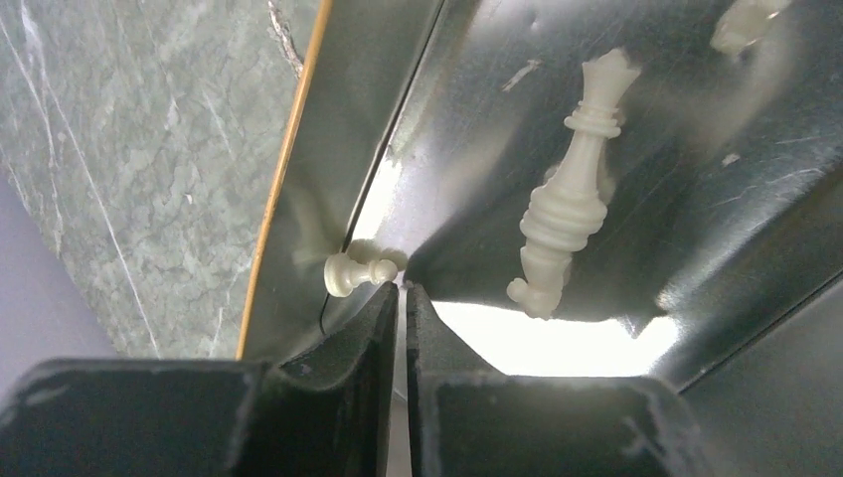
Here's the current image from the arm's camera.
the metal tray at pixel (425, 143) sideways distance from gripper	right: 0.3 inches
fingertips to the metal tray along approach axis	1.0 inches
